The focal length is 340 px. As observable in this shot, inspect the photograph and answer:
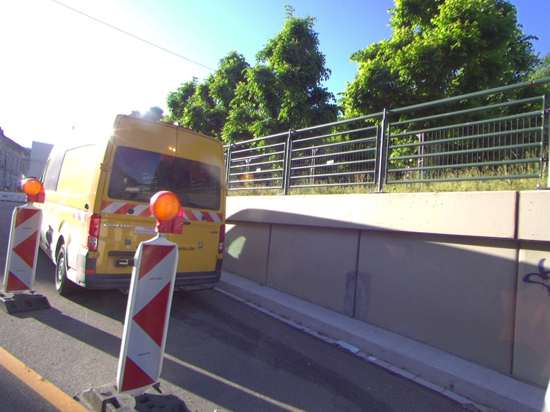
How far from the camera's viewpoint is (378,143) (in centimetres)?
484

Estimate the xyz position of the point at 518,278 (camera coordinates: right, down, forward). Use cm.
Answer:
(258, 74, 341)

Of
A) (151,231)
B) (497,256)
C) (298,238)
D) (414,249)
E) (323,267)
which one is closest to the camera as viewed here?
(151,231)

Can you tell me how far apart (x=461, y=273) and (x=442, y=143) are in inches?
62.7

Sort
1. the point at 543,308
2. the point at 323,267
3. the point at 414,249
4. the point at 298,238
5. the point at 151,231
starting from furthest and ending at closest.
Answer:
the point at 298,238 > the point at 323,267 > the point at 414,249 > the point at 543,308 > the point at 151,231

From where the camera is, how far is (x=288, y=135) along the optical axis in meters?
6.61

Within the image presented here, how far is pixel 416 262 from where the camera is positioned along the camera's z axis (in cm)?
424

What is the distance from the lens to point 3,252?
7.59 m

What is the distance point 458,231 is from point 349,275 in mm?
1689

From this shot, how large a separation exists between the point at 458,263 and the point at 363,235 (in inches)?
53.1

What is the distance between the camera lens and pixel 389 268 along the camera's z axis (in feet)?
14.7

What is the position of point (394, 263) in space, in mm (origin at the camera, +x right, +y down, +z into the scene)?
(1614, 740, 4443)

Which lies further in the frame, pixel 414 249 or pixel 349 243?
pixel 349 243

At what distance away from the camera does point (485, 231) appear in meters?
3.58

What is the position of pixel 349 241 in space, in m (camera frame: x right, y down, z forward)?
(1.13, 0.52, 5.03)

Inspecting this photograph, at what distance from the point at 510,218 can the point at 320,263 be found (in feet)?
9.02

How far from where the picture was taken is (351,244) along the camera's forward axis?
5018mm

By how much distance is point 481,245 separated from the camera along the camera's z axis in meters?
3.70

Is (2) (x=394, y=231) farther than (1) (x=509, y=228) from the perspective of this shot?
Yes

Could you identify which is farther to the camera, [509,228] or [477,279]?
[477,279]

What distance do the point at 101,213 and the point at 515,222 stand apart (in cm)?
467

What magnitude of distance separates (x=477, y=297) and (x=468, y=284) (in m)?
0.17

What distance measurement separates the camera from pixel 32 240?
178 inches
